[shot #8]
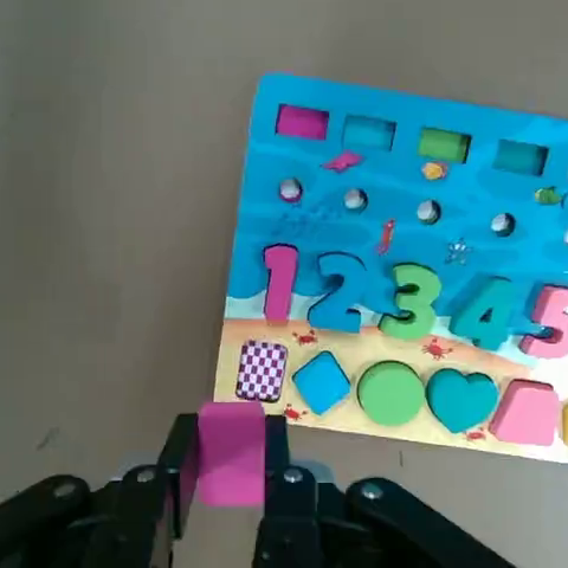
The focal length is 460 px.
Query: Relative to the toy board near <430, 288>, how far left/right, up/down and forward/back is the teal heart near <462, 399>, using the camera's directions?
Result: Right: 2.2 cm / down: 5.8 cm / forward: 1.3 cm
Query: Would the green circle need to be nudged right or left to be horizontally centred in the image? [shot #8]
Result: Left
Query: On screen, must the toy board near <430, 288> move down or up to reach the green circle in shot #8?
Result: Down
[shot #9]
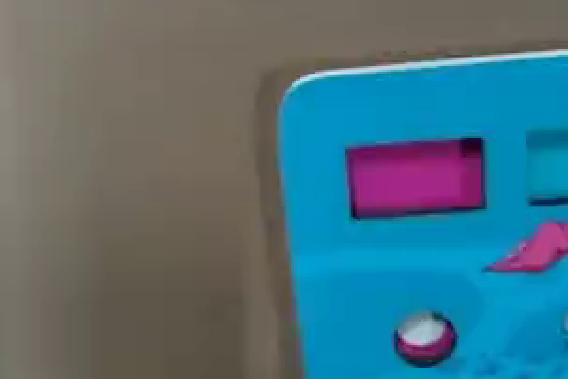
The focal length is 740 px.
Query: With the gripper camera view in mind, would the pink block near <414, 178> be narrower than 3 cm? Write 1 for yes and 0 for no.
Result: 1
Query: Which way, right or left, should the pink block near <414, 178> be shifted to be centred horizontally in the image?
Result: Left
